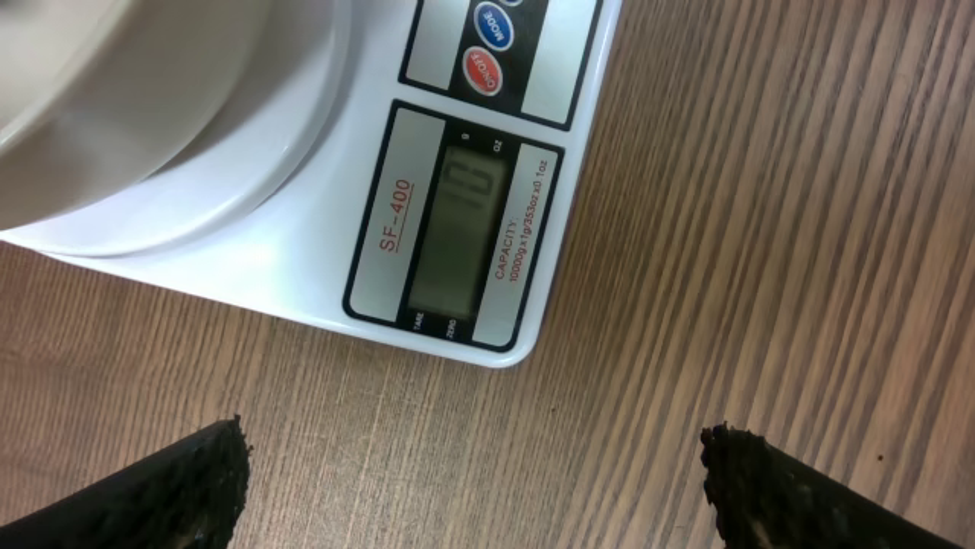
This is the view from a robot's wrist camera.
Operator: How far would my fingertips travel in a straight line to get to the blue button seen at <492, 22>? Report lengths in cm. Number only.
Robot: 12.5
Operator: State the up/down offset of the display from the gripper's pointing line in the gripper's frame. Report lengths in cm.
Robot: 1.7 up
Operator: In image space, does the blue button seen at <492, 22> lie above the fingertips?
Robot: yes
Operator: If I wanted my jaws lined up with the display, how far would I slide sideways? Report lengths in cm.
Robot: 0.8 to the left
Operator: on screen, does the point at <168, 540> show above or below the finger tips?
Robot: below
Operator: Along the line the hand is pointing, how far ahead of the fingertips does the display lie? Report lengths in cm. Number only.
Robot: 7.4
